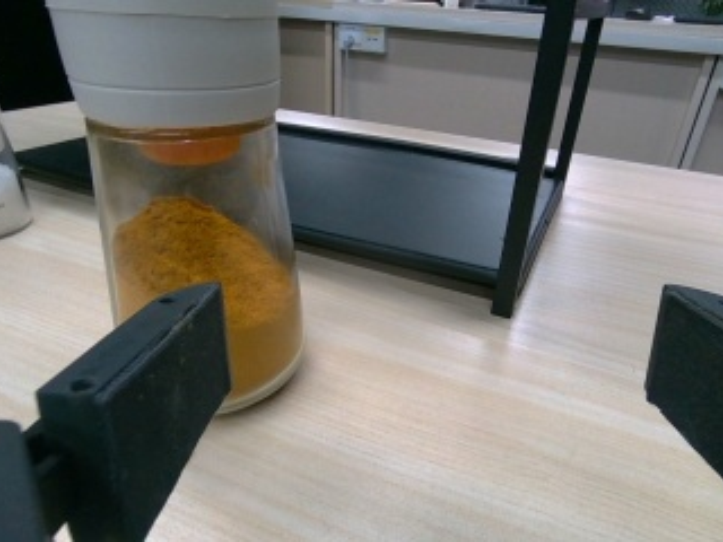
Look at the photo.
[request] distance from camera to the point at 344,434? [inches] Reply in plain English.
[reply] The point at 344,434 lies at roughly 7.1 inches from the camera.
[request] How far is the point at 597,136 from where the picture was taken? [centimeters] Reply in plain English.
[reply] In this image, the depth of the point at 597,136 is roughly 144.8 centimeters.
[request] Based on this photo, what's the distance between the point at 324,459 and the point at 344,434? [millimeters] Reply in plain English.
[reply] Going straight from the point at 324,459 to the point at 344,434 covers 13 millimeters.
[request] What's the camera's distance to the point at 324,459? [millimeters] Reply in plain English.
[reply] The point at 324,459 appears at a camera distance of 169 millimeters.
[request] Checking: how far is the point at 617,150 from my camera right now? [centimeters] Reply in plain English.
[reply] Seen from the camera, the point at 617,150 lies at a depth of 143.8 centimeters.
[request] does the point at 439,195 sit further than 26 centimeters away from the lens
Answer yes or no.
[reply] yes
